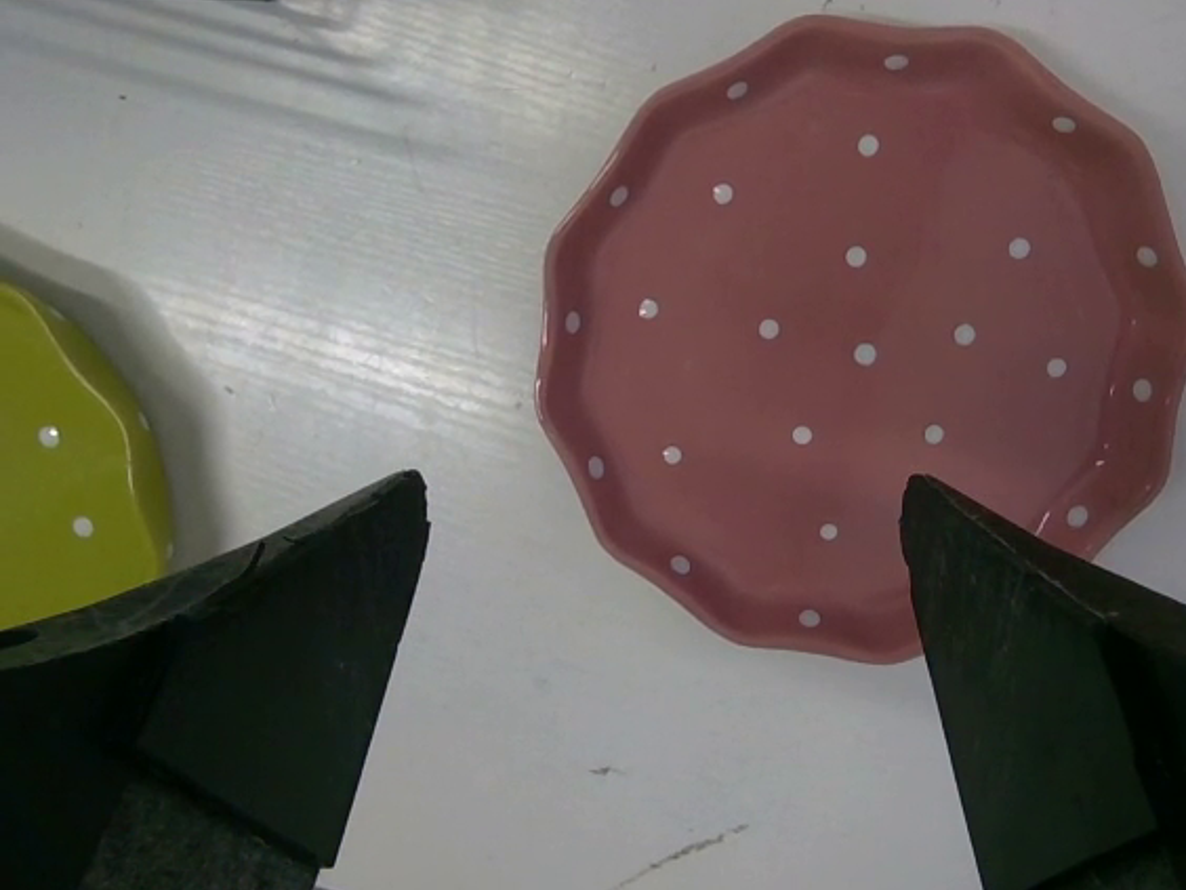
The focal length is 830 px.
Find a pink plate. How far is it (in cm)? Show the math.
Location: (867, 257)
Opposite edges: (577, 483), (1158, 177)
Size in the image = sqrt((1158 - 577)^2 + (483 - 177)^2) = 657 px
Actual size ≈ 19.4 cm
Distance from the camera = focal length * actual size / size in the image = 830 * 19.4 / 657 = 24.5 cm
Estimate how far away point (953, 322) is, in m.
0.26
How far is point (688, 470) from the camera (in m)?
0.27
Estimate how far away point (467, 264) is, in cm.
27.5
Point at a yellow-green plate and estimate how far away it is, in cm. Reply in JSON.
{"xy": [87, 518], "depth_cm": 29.7}
